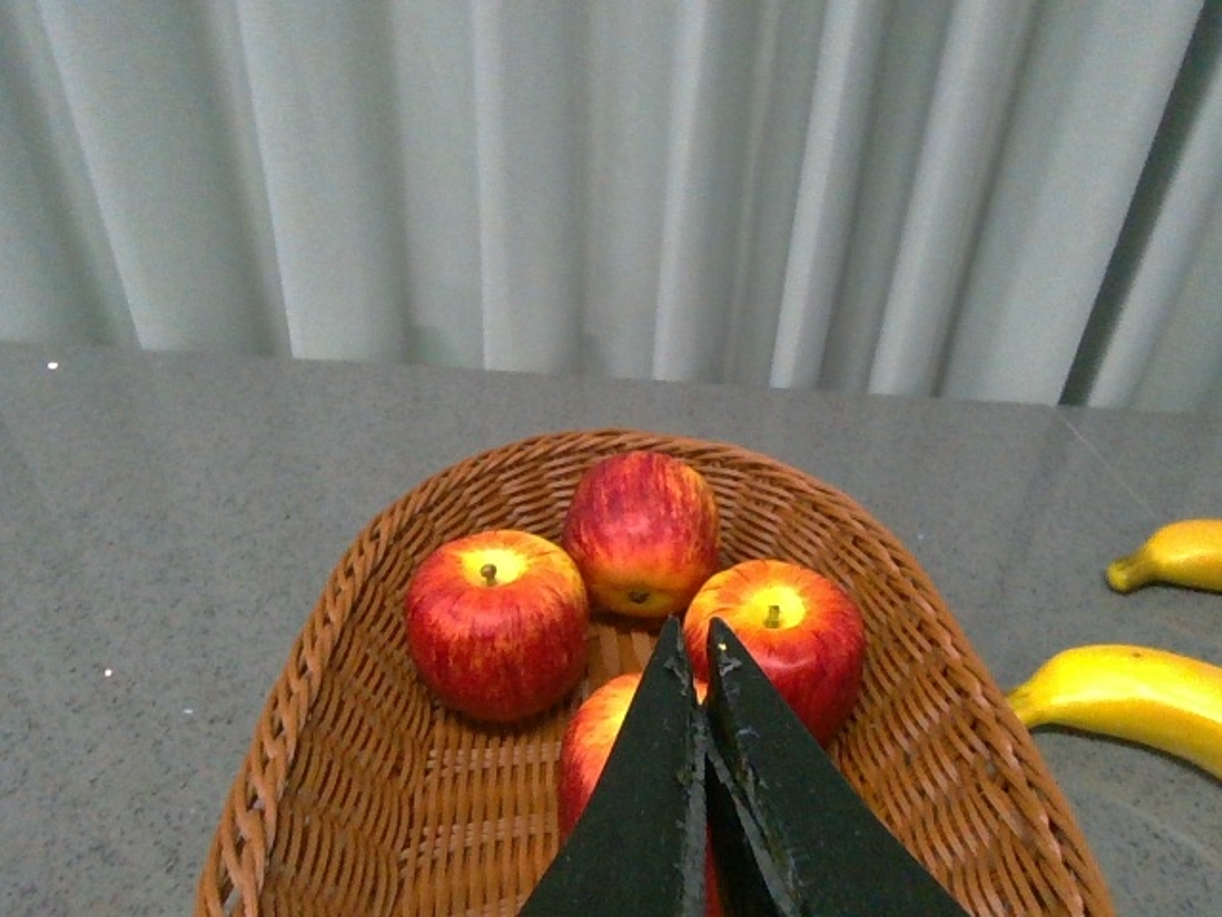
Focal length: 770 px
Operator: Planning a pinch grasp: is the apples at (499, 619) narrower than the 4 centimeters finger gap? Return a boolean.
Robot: false
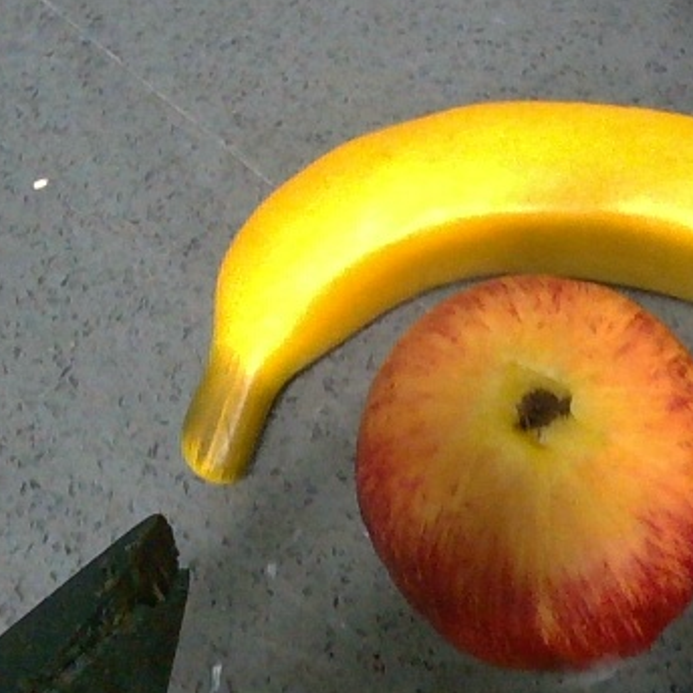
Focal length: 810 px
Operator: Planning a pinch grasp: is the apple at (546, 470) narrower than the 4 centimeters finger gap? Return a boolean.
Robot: false
